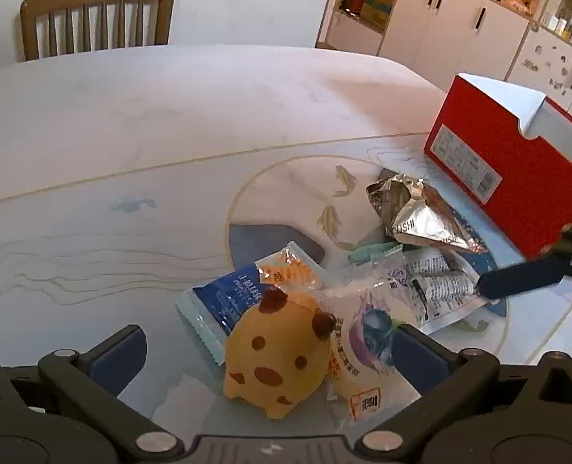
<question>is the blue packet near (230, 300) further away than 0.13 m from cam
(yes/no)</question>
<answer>Yes</answer>
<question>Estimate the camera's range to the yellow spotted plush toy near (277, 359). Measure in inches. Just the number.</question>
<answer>6.3</answer>
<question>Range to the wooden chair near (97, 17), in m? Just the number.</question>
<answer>0.925</answer>
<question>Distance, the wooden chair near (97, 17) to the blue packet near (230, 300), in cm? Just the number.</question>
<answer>111.6</answer>
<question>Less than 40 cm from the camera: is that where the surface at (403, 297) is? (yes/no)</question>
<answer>Yes</answer>
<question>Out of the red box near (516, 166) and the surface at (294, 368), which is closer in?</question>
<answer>surface at (294, 368)</answer>
